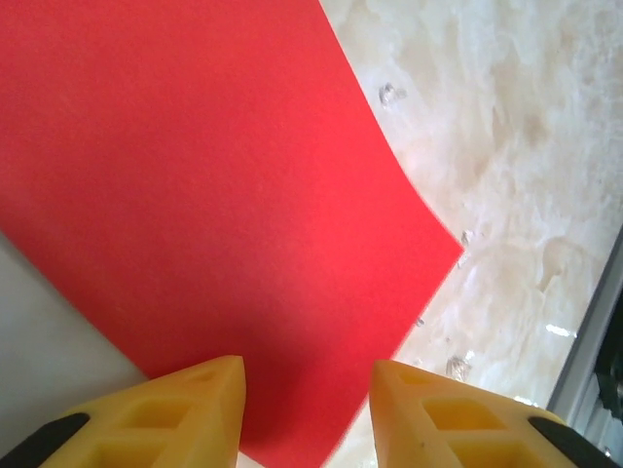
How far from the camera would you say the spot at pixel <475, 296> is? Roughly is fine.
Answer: 17 centimetres
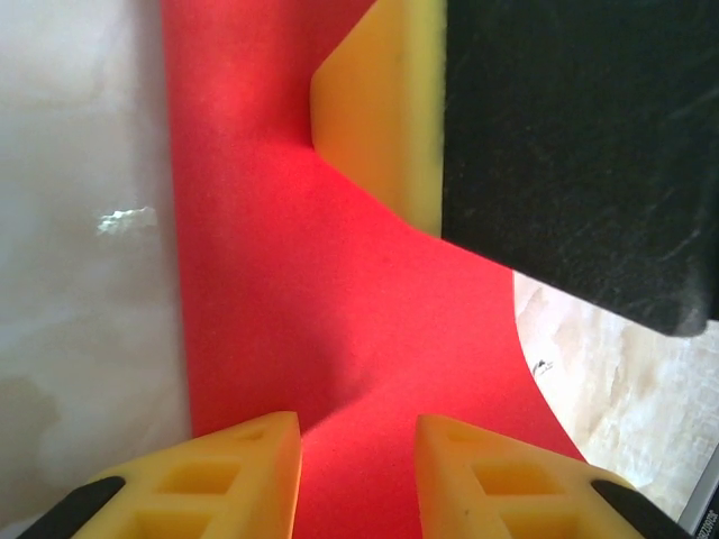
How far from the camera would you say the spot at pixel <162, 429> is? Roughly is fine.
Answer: 8 centimetres
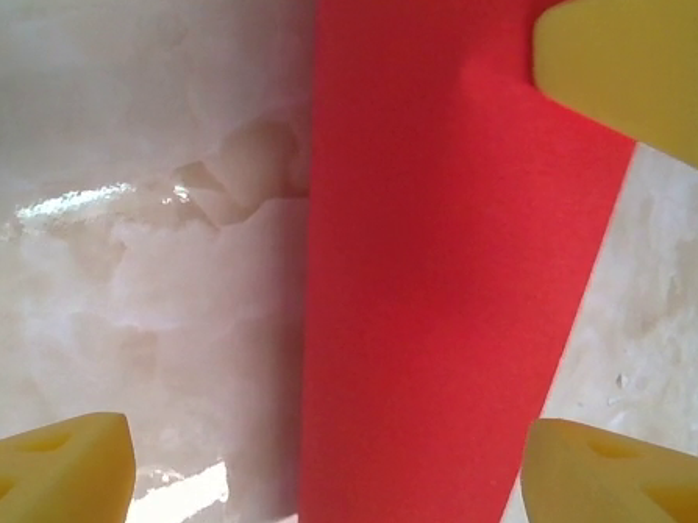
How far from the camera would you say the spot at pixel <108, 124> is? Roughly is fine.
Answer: 15 centimetres
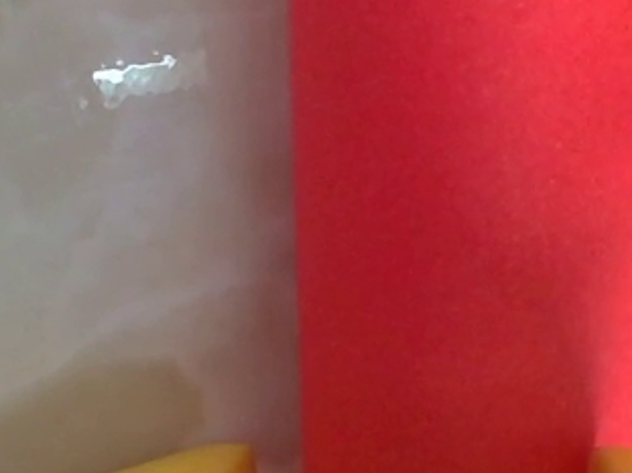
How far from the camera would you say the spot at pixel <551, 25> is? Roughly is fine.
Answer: 10 centimetres
